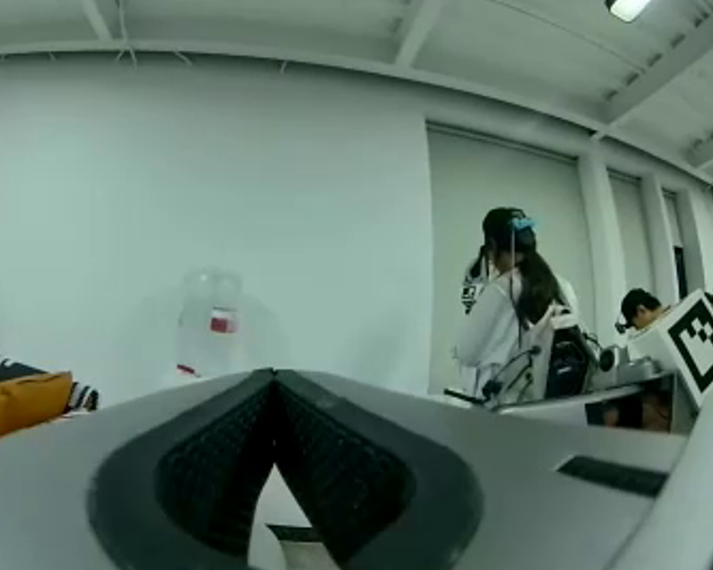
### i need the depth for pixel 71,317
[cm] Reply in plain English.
Looking through the camera, pixel 71,317 is about 126.6 cm away.

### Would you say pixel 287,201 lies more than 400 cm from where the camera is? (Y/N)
N.

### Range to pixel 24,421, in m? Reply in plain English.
The estimated depth of pixel 24,421 from the camera is 0.779 m.

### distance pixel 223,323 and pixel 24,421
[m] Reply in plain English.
The vector from pixel 223,323 to pixel 24,421 has a length of 0.884 m.

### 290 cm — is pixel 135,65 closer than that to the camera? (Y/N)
Y.

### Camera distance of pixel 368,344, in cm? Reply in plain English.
Along the camera's viewing axis, pixel 368,344 is 170.5 cm out.

